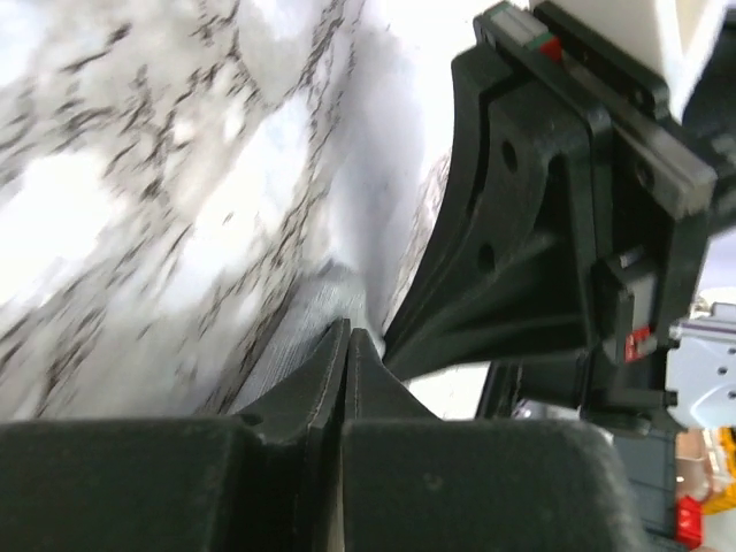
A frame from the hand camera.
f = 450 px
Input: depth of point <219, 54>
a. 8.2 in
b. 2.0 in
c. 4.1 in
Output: c.
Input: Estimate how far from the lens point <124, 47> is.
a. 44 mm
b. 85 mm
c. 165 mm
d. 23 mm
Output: b.
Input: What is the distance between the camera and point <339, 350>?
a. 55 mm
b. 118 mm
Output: b.
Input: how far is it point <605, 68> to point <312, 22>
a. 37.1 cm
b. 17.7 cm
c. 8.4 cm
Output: c.
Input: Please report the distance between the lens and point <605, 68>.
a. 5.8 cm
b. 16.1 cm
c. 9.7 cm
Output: c.
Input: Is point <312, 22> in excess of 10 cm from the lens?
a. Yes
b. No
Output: a.
